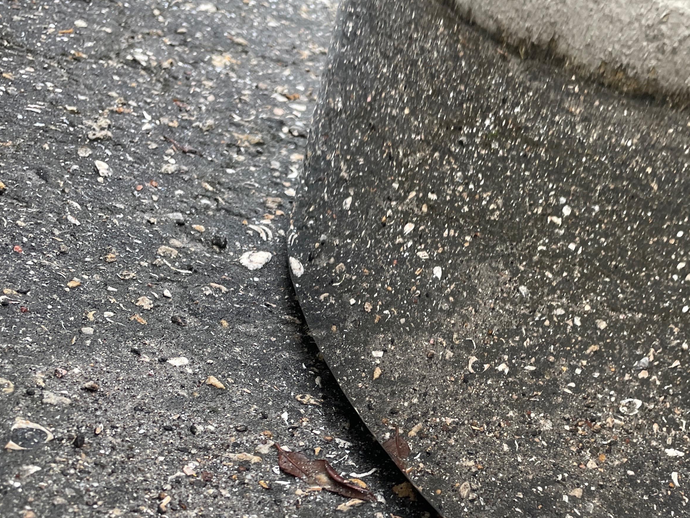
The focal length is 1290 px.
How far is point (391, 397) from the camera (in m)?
0.519
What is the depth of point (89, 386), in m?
0.512
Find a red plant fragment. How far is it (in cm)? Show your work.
Location: (320, 475)
Edges: (276, 454), (373, 498)
Apparent span = sqrt((373 - 276)^2 + (498 - 454)^2) = 107 px
True span ≈ 4.2 cm
Depth = focal length * true span / apparent span = 1290 * 4.2 / 107 = 50.6 cm
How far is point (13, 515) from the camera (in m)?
0.459
